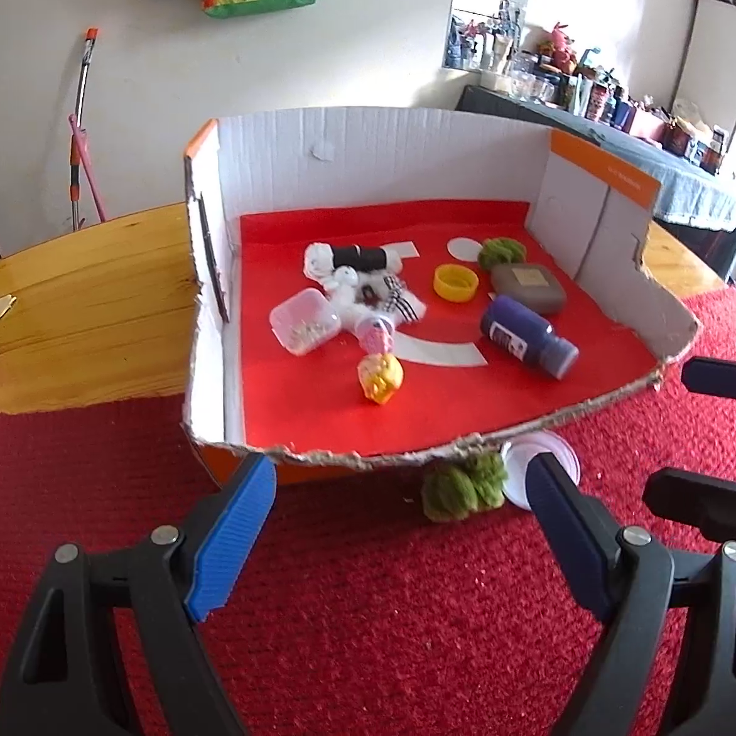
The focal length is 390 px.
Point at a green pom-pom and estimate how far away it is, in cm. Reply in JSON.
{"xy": [501, 249], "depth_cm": 27.0}
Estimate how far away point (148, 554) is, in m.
0.06
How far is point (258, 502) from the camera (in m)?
0.10
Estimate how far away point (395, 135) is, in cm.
26.1
